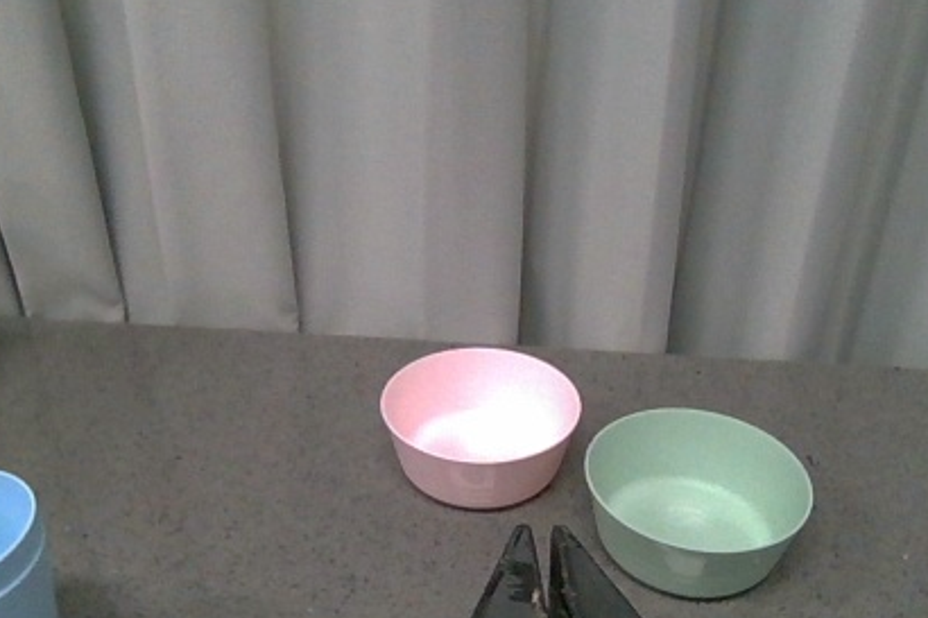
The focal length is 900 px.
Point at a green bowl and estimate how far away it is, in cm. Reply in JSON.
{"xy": [700, 494], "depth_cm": 53.1}
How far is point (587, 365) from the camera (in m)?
0.668
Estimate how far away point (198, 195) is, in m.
0.646
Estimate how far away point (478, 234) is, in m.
0.648
